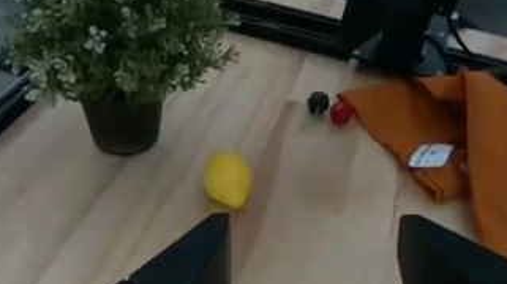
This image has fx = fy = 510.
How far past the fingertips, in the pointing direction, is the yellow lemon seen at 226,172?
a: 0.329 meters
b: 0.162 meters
a: 0.329 meters
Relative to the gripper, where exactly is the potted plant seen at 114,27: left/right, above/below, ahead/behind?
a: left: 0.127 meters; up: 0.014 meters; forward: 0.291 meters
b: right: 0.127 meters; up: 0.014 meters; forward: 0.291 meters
a: left: 0.127 meters; up: 0.014 meters; forward: 0.291 meters
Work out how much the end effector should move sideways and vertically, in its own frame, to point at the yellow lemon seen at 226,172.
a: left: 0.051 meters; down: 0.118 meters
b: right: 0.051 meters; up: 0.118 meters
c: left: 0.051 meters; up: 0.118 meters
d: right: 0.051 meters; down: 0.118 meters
a: left: 0.051 meters; down: 0.118 meters
